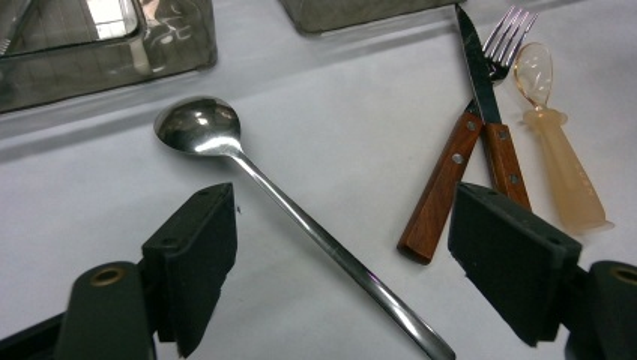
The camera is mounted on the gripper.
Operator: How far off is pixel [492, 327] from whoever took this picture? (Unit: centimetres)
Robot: ~14.9 centimetres
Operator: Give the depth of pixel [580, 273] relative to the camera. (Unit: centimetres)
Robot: ~6.5 centimetres
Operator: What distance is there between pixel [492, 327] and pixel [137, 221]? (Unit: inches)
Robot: ~6.6 inches
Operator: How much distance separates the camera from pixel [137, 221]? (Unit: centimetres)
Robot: ~14.3 centimetres
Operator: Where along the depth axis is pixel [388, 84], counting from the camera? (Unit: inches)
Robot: ~8.0 inches
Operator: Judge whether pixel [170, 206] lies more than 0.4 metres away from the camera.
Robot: Nope
